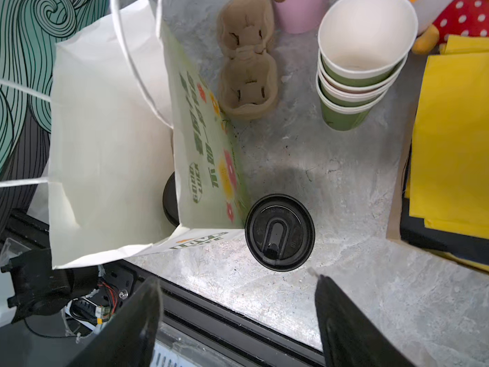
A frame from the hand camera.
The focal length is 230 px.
- Would moving the gripper 0.5 metres in its pointing direction leave it still before the bag at <107, 116>?
[1] Yes [2] No
- 2
- left or right to line up w/ the bag at <107, 116>?
[1] right [2] left
- 2
- Looking at the wrist camera feed, what's the up/down separation between the bag at <107, 116> and the gripper's pointing line (metres)?
- Up: 0.003 metres.
